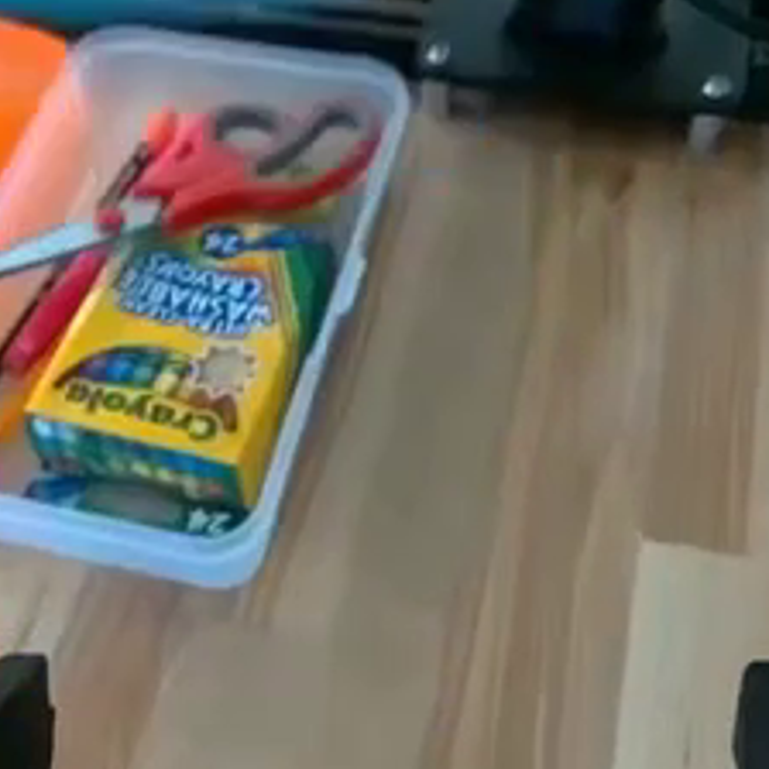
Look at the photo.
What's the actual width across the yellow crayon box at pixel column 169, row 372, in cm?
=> 7.6 cm
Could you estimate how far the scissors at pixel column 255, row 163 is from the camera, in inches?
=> 16.5 in
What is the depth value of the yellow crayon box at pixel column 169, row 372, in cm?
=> 35.8 cm
